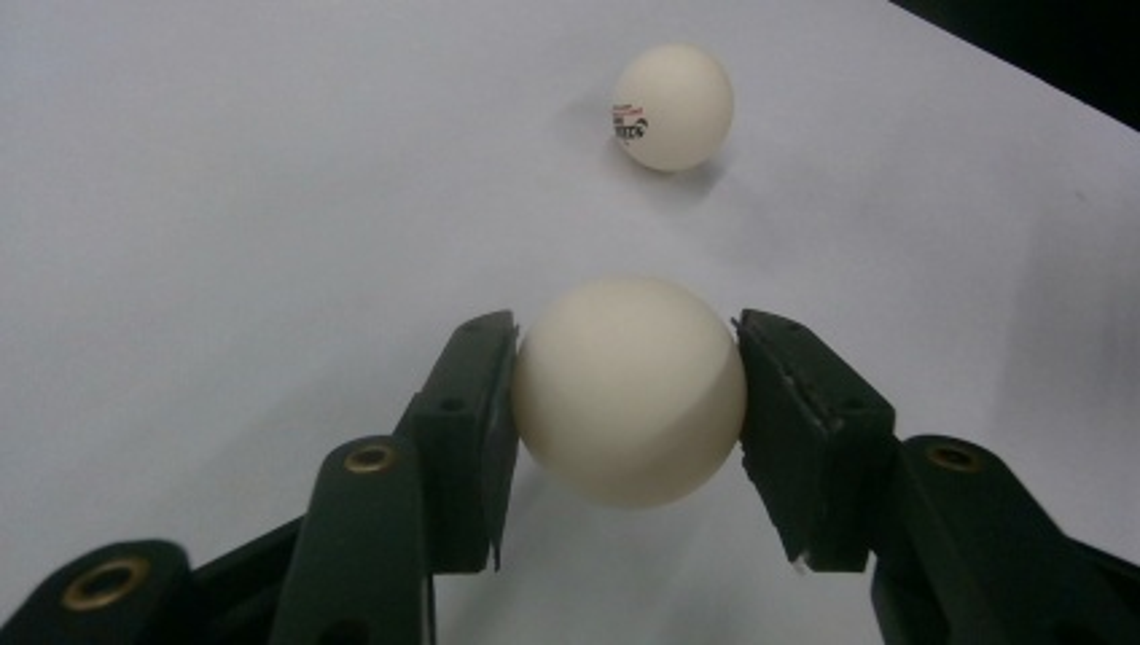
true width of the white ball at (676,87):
3.7 cm.
